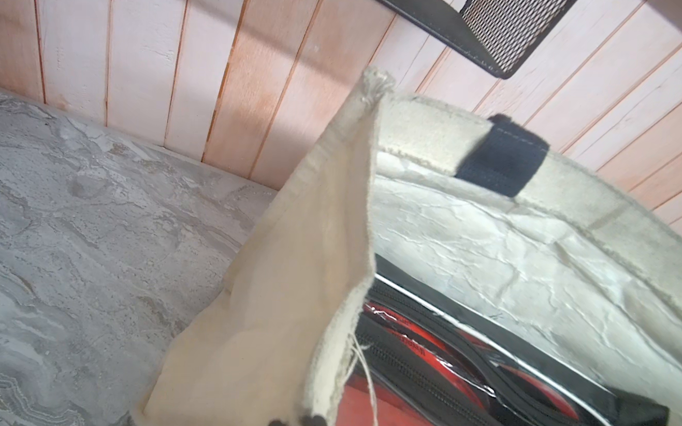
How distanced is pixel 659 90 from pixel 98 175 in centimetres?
60.2

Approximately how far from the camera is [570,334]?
0.215 metres

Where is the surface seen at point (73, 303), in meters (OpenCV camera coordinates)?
(-0.217, 0.068, 0.253)

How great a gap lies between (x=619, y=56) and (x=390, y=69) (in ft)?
0.751

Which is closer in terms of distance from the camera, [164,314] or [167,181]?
[164,314]

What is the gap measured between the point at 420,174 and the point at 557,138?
1.224 feet

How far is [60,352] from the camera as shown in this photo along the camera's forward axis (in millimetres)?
230

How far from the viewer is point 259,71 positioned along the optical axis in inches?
14.78

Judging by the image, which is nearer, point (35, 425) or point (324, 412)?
point (324, 412)

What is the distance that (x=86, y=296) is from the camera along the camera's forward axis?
26.1cm

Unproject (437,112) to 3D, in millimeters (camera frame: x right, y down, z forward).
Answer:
(36, -36, 144)

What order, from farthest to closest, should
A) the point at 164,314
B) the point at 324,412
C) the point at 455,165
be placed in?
the point at 164,314 > the point at 455,165 > the point at 324,412

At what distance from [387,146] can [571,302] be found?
0.452 feet

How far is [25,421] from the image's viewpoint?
0.648 ft

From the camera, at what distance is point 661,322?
190 millimetres

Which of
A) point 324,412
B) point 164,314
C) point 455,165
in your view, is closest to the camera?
point 324,412

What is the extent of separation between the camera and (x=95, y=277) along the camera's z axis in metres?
0.273

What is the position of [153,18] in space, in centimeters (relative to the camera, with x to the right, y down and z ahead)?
(-18.6, -17.9, 33.2)

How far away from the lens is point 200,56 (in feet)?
1.178

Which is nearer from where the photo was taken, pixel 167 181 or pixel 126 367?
pixel 126 367

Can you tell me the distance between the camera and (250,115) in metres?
0.405

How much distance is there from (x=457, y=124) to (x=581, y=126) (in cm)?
39.4

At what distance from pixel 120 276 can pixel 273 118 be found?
0.231 m
